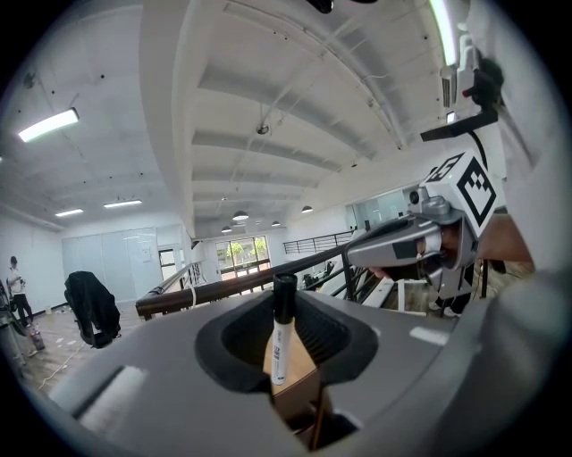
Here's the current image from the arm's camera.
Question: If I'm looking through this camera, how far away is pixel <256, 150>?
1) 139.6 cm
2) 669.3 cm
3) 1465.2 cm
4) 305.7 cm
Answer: 4) 305.7 cm

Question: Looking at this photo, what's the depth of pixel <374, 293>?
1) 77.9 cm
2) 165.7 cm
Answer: 2) 165.7 cm

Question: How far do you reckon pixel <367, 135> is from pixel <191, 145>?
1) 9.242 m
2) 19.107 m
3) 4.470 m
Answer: 3) 4.470 m

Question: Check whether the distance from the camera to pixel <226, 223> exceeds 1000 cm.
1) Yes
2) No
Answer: 2) No

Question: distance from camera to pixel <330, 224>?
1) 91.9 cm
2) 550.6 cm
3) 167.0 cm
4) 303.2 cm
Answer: 2) 550.6 cm

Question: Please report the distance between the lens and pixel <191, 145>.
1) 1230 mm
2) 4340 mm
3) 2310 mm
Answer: 3) 2310 mm

